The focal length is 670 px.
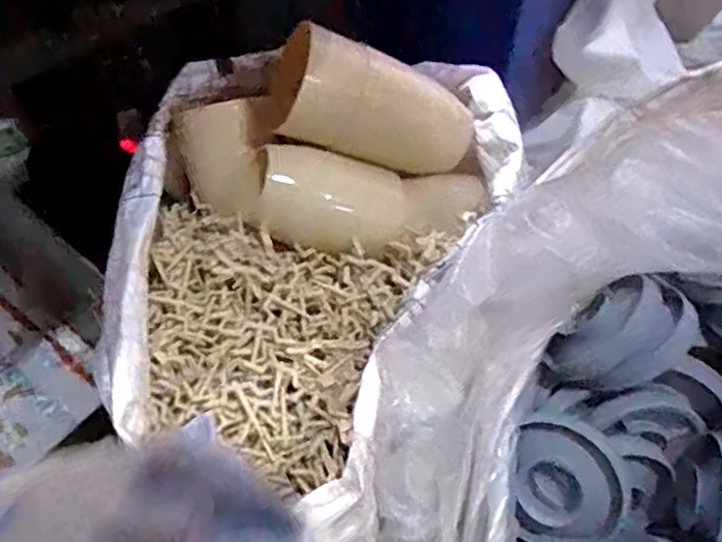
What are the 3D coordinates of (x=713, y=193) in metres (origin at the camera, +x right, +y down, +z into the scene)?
(0.335, -0.073, 0.639)

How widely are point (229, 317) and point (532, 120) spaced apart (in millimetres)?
952

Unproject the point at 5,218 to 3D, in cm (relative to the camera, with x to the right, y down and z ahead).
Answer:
(-55.7, -8.2, 105.4)

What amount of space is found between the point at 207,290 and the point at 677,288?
1.752 ft

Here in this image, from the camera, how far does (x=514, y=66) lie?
1267mm

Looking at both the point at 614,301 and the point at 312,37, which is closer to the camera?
the point at 614,301

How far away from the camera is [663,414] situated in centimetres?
68.6

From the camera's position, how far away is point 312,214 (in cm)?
84.5

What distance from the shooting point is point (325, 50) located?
32.35 inches

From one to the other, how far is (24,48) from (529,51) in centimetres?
88.5

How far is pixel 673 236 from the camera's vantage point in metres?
0.655

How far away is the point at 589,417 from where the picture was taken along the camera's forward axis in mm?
693

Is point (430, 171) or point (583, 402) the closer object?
point (583, 402)

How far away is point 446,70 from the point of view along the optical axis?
3.450 ft

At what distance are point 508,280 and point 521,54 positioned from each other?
2.443 ft

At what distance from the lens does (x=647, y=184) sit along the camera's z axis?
664 millimetres

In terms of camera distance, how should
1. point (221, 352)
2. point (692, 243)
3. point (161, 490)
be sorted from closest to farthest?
1. point (161, 490)
2. point (692, 243)
3. point (221, 352)

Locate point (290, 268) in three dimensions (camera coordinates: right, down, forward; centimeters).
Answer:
(-8.9, -0.3, 84.8)

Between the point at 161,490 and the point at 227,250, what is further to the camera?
the point at 227,250

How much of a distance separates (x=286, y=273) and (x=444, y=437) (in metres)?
0.292

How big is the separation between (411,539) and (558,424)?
186 millimetres

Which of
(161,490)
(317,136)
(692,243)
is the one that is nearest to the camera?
(161,490)

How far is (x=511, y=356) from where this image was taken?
2.277 feet
